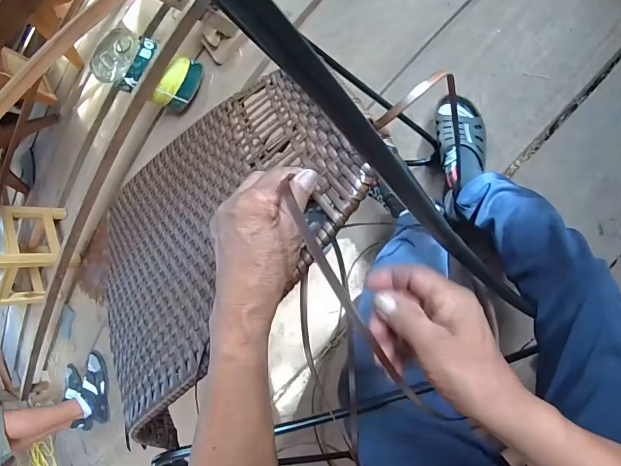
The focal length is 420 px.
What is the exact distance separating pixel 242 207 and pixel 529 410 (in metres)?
0.247

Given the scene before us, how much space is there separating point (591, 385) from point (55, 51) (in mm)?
1188

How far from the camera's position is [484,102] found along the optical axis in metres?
0.780

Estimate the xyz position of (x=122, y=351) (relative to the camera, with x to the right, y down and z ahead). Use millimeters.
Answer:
(-230, 137, 460)

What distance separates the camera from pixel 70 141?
62.95 inches

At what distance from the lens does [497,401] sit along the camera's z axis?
0.786 ft

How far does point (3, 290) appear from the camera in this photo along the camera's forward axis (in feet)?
4.284

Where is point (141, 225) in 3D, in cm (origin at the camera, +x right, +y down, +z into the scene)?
(-22.2, -1.5, 52.8)

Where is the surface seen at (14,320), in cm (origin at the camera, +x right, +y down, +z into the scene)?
(-167.8, 41.5, 191.4)

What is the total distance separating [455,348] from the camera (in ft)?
0.827

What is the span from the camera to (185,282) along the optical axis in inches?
16.38

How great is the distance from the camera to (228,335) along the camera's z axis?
285 millimetres

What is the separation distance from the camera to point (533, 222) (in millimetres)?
515

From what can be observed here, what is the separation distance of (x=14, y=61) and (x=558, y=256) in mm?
2295

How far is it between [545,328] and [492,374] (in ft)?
0.707

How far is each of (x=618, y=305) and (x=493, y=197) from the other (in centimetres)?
30.2

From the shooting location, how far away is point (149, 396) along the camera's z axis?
0.379m
